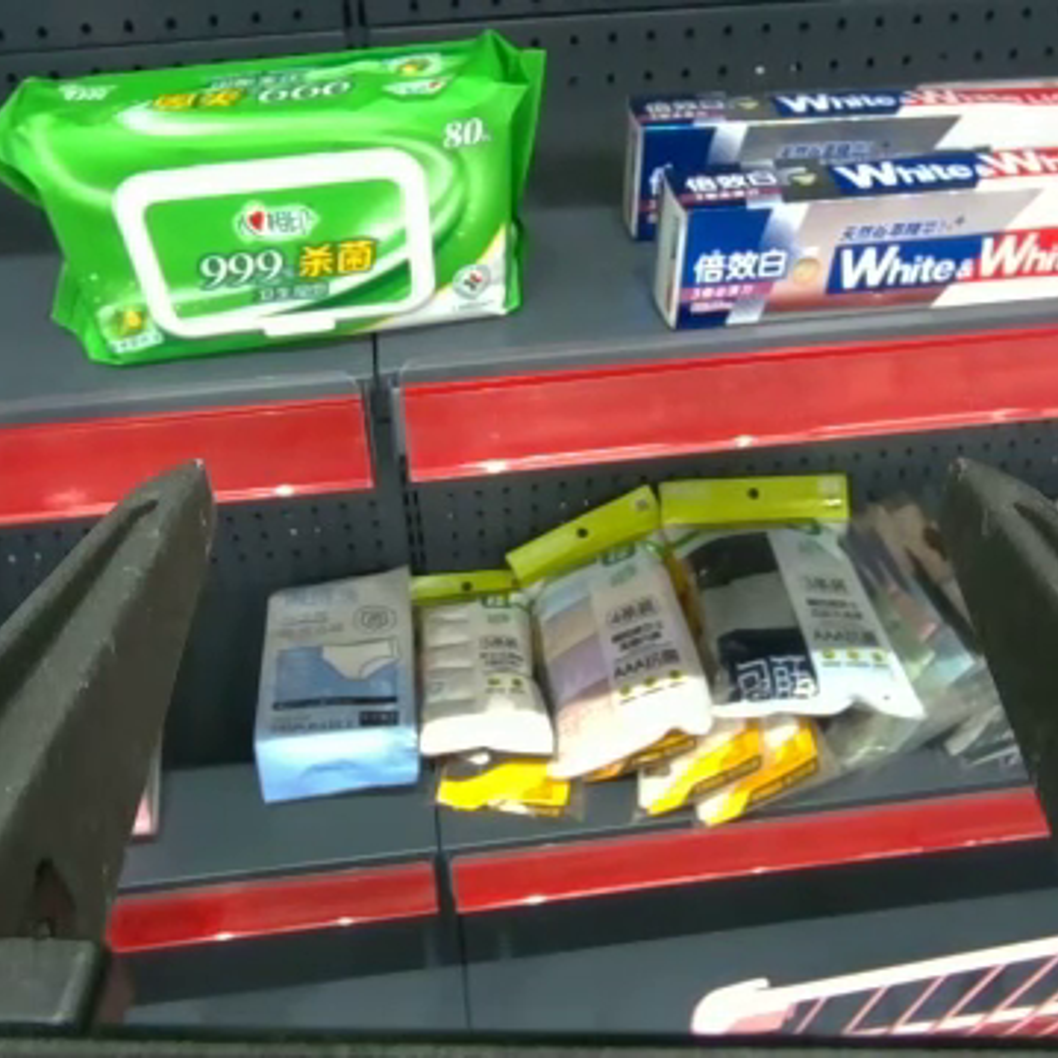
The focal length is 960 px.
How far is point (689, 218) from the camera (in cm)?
40.3
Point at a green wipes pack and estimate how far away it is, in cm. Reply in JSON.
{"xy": [274, 192], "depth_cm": 36.8}
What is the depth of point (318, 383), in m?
0.411
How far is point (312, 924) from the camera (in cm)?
73.4
